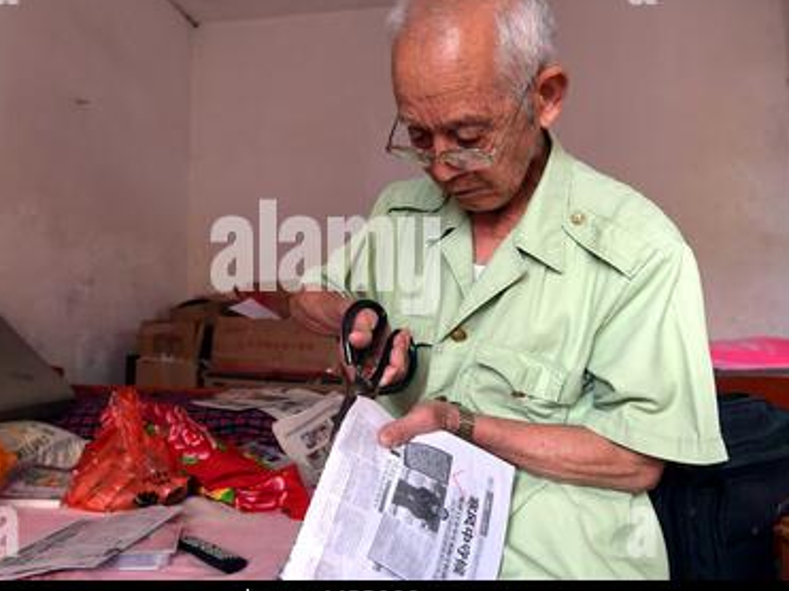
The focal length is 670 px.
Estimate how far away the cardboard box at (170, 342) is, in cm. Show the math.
Edges: (136, 337), (202, 341)
True span: about 31.7 cm
Apparent span = sqrt((202 - 136)^2 + (341 - 337)^2) = 66 px
Distance = focal length * true span / apparent span = 670 * 31.7 / 66 = 321.8 cm
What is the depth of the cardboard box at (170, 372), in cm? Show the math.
Edges: (134, 372), (199, 372)
True span: about 30.0 cm
Apparent span = 199 - 134 = 65 px
Distance = focal length * true span / apparent span = 670 * 30.0 / 65 = 309.2 cm
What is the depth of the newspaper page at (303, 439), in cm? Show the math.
Edges: (337, 392), (308, 486)
True span: about 22.1 cm
Apparent span = sqrt((337 - 308)^2 + (486 - 392)^2) = 98 px
Distance = focal length * true span / apparent span = 670 * 22.1 / 98 = 151.1 cm
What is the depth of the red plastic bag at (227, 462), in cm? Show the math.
Edges: (147, 424), (307, 508)
True span: about 34.0 cm
Apparent span = sqrt((307 - 147)^2 + (508 - 424)^2) = 181 px
Distance = focal length * true span / apparent span = 670 * 34.0 / 181 = 125.9 cm
